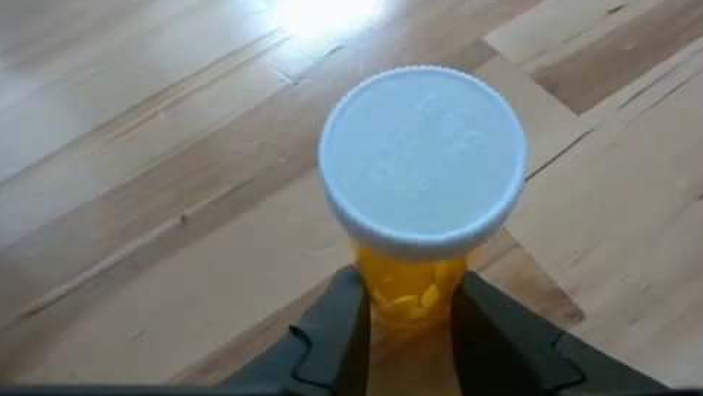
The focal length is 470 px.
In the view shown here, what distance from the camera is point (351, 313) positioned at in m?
0.081

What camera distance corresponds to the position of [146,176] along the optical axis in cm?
15.3

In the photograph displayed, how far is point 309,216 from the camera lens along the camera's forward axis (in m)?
0.134

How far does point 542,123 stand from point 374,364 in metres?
0.083

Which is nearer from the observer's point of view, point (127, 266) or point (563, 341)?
point (563, 341)

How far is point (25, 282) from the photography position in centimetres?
14.1

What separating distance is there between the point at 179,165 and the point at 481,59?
102 millimetres

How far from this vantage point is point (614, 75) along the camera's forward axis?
0.456ft

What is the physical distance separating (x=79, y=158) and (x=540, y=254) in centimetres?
14.8

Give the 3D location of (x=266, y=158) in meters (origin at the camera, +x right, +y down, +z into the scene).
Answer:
(-0.026, -0.012, 0.148)

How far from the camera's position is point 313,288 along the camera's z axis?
123 millimetres

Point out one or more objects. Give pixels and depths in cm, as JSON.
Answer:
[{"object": "upright orange bottle", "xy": [414, 285], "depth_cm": 8.9}]

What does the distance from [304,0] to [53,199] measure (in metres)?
0.112

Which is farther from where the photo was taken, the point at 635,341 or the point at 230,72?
the point at 230,72

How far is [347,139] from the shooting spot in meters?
0.064

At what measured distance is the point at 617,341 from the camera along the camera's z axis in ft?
0.335

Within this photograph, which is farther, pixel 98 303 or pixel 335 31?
pixel 335 31

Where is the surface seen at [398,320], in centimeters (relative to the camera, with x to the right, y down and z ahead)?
(1.1, 2.9, 10.9)
